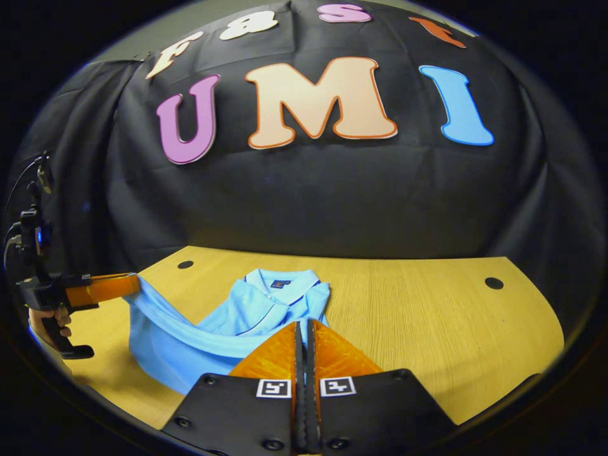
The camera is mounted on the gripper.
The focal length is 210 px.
Taking depth into account, what's the distance between the spot at (364, 199) and the spot at (308, 303)? around 292 mm
What is the distance between the spot at (330, 360) and the spot at (382, 91), measured point to point? around 570 mm
Of the spot at (249, 100) and the spot at (308, 303), which sits deeper in the scene? the spot at (249, 100)
Tell me whether the spot at (144, 242) is closer to the camera than the spot at (382, 91). no
Who is nearer to the camera, the spot at (410, 166) or the spot at (330, 360)? the spot at (330, 360)
Find the distance between the spot at (249, 100) and the spot at (410, 166). around 444 mm
How far does the spot at (364, 199) lie from the point of view of this shot? around 462 mm
